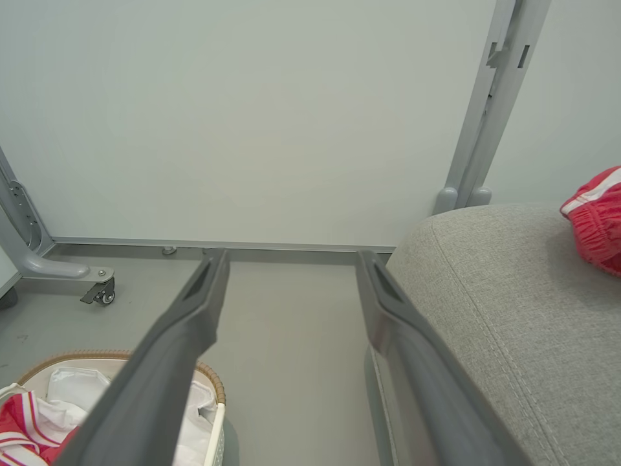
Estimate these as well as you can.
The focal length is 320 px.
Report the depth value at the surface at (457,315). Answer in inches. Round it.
12
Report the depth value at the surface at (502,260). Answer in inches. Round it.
13
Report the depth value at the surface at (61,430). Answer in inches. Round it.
16
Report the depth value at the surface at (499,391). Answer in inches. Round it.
10
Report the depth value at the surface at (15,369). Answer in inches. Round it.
21
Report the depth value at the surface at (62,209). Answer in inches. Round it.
28
